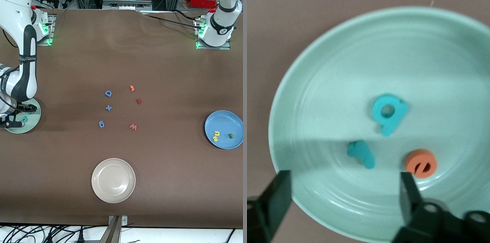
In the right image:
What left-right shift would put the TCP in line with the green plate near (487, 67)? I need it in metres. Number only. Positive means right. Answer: 0.100
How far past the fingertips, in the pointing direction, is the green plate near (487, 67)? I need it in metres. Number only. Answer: 0.018
